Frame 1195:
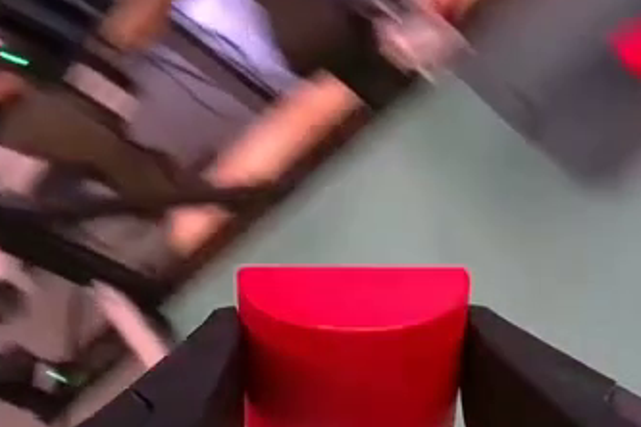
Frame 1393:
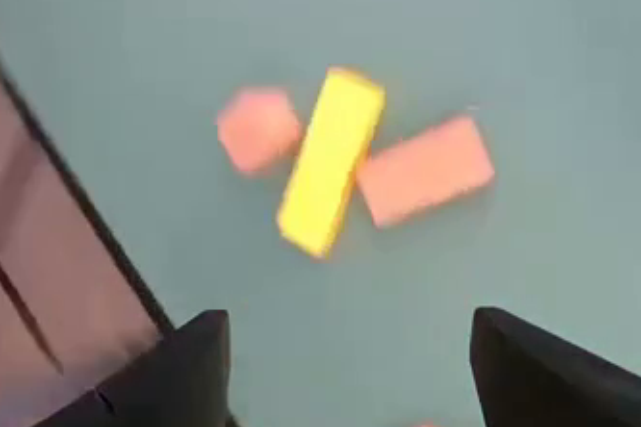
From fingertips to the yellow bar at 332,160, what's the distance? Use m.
About 0.213 meters.
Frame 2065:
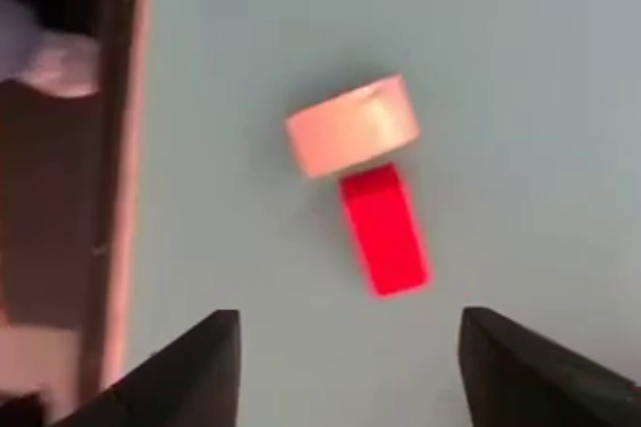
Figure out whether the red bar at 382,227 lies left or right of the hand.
Right.
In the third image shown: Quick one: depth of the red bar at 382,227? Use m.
About 0.304 meters.
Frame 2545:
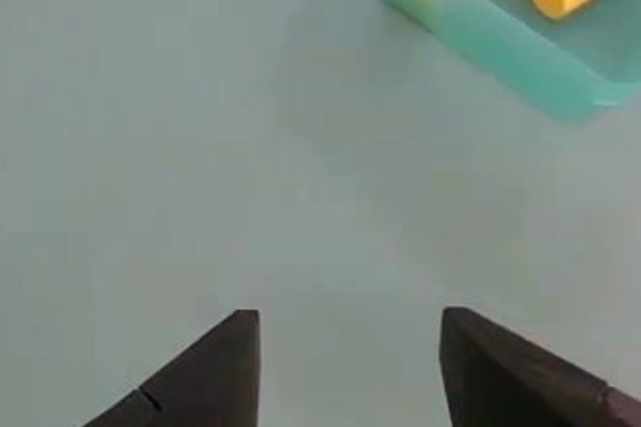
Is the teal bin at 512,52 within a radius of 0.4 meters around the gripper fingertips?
Yep.
